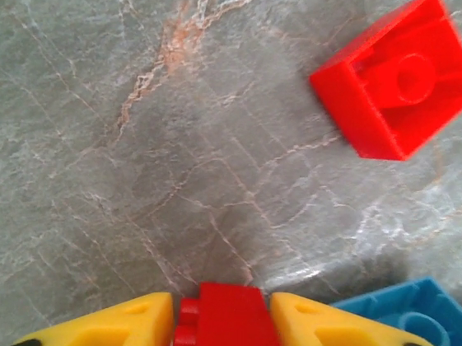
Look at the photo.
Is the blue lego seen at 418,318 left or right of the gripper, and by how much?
0.062 m to the right to line up with the blue lego seen at 418,318.
